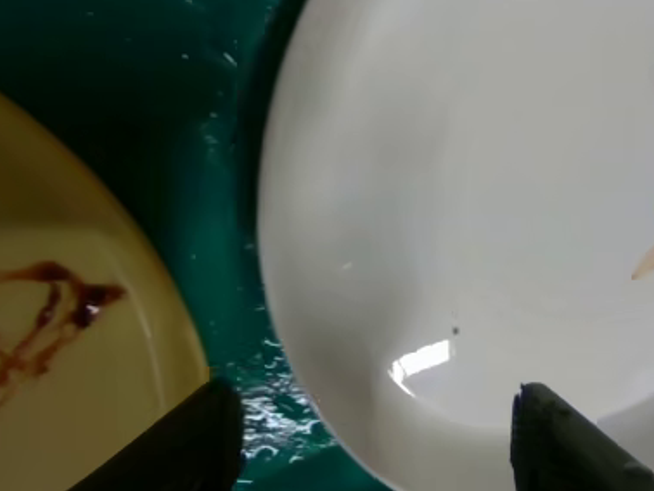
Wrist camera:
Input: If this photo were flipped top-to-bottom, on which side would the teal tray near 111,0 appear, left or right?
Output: left
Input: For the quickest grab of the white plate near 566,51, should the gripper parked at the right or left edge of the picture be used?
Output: right
